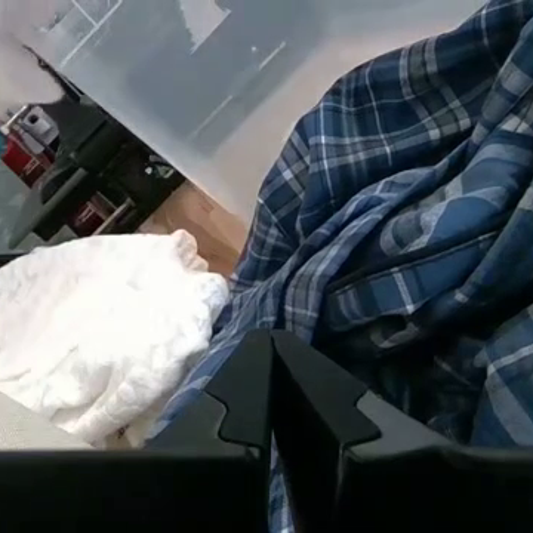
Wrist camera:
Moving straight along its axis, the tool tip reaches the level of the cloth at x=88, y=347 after 0.203 m.
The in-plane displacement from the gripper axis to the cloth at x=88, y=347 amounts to 0.107 m left and 0.116 m down.
